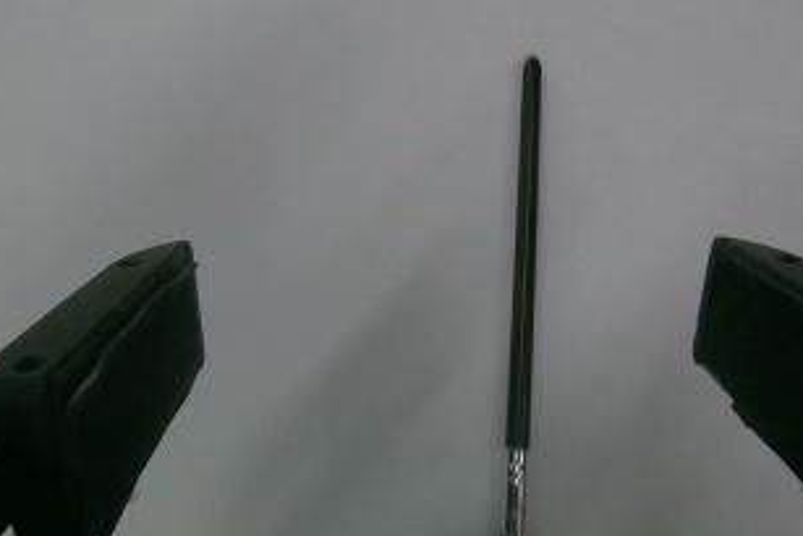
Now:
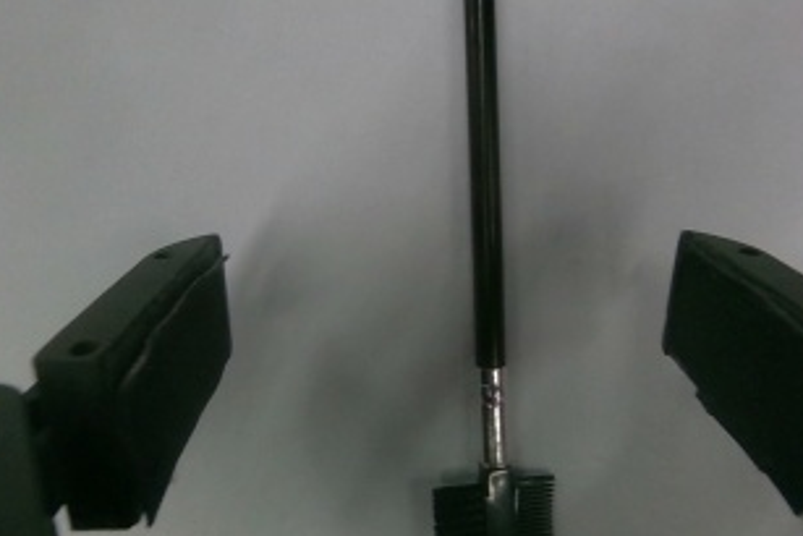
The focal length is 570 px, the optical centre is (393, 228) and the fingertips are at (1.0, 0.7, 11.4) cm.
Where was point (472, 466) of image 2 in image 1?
out of view
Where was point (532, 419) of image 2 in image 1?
[551, 502]
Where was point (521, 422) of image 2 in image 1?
[540, 506]
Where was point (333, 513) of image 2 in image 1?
out of view
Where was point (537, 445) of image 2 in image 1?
[553, 529]
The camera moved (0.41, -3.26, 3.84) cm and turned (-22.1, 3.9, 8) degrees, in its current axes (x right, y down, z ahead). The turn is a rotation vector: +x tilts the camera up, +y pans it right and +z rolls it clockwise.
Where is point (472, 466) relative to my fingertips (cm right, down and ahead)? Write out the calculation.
In image 1: out of view, so can't triangulate
Estimated depth: about 12.0 cm
Right of the camera = (x - centre x) * depth / focal length = (472 - 393) * 12.0 / 570 = 1.7 cm
Down from the camera = (y - centre y) * depth / focal length = (466 - 228) * 12.0 / 570 = 5.0 cm
Offset = (right, down, depth) - fingertips = (1.7, 5.0, 12.0) - (1.0, 0.7, 11.4) = (0.7, 4.3, 0.6) cm
Would the fingertips close on that exact spot? no
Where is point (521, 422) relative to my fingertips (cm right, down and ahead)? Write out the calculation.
In image 1: (540, 506)
Lens distortion: small
Corrected for the turn = (540, 506) rotated by (22.1, -3.9, -8) degrees = (506, 248)
Shift in y = 248 - 422 = -174 px
Pixels from centre = 248 - 228 = 20 px
Depth = (focal length * move down - pixels from centre * move ahead) / shift = (570 * (-3.26) - 20 * 3.84) / (-174) = (-1858.2 - 76.8) / (-174) = -1935 / (-174) = 11.1 cm
Right of the camera = (x - centre x) * depth / focal length = (521 - 393) * 11.1 / 570 = 2.5 cm
Down from the camera = (y - centre y) * depth / focal length = (422 - 228) * 11.1 / 570 = 3.8 cm
Offset = (right, down, depth) - fingertips = (2.5, 3.8, 11.1) - (1.0, 0.7, 11.4) = (1.5, 3.1, -0.3) cm
Would the fingertips close on that exact spot? no
